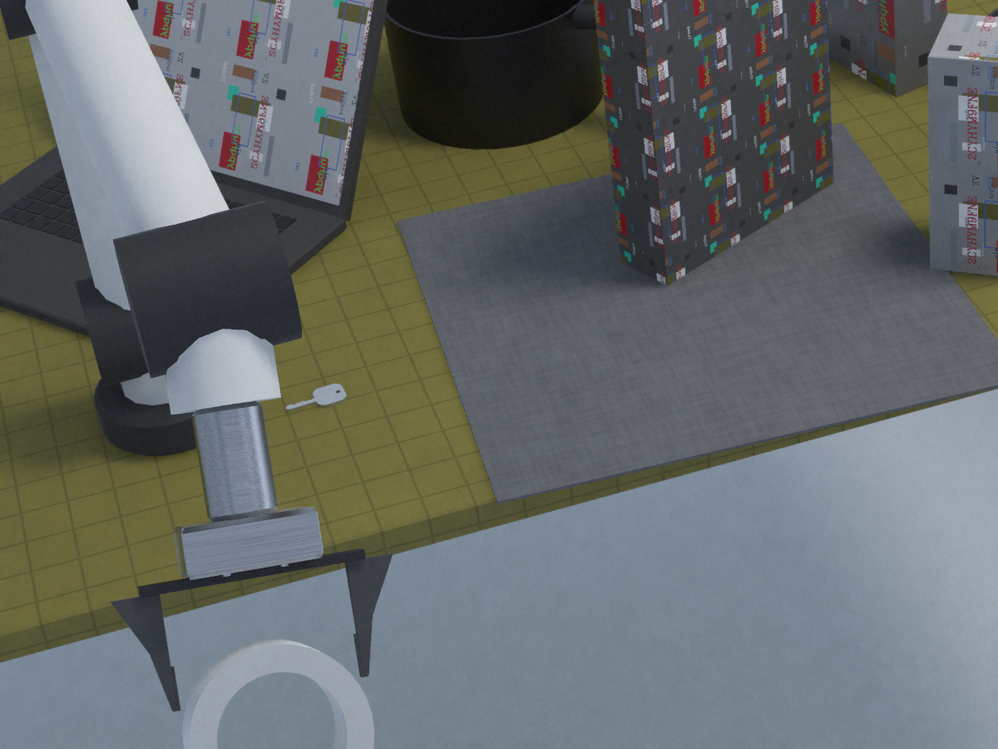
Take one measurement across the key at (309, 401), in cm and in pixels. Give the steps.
Physical size ≈ 4.8 cm
Opposite edges: (286, 409), (344, 391)
Size in pixels = √((344 - 286)² + (409 - 391)²) = 61 px
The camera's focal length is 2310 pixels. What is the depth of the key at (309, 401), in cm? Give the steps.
Distance = focal length · physical size / size in pixels = 2310 · 4.8 / 61 = 181.8 cm
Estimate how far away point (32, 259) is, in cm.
202.8
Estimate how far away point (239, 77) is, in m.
2.07
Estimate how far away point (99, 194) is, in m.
1.68
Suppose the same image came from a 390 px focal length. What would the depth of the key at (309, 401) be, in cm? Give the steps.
Distance = focal length · physical size / size in pixels = 390 · 4.8 / 61 = 30.7 cm
